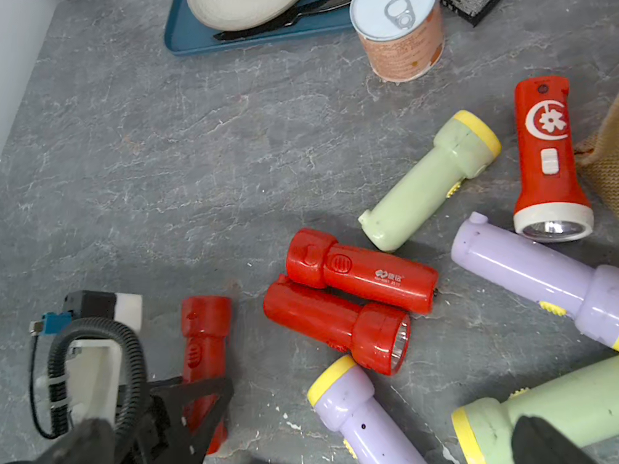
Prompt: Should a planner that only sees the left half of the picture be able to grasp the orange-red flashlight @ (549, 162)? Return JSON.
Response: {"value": "no"}

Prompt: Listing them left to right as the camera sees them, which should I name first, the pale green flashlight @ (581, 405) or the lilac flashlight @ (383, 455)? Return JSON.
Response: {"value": "the lilac flashlight"}

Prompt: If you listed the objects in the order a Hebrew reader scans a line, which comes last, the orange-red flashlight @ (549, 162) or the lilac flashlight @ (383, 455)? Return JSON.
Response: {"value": "the lilac flashlight"}

